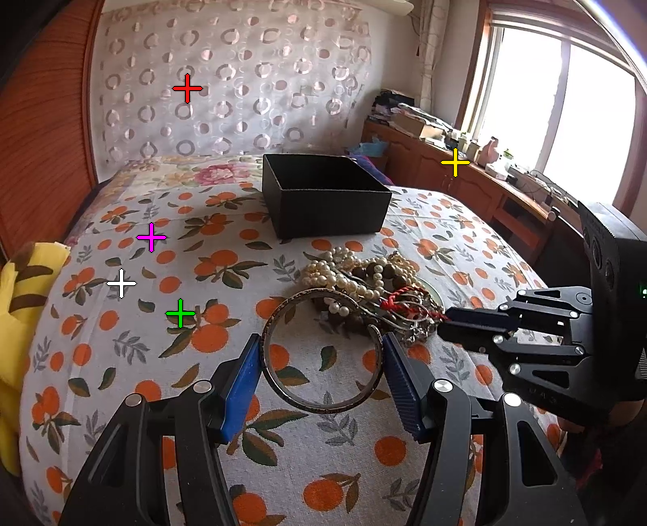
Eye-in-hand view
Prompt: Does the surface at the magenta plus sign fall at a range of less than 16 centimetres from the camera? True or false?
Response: False

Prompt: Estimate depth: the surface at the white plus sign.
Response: 17.7 centimetres

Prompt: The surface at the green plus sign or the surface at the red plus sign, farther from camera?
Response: The surface at the red plus sign

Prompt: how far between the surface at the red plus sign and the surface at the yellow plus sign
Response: 200.8 centimetres

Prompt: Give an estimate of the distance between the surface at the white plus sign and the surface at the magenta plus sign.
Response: 7.4 centimetres

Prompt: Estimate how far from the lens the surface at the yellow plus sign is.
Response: 129.1 centimetres

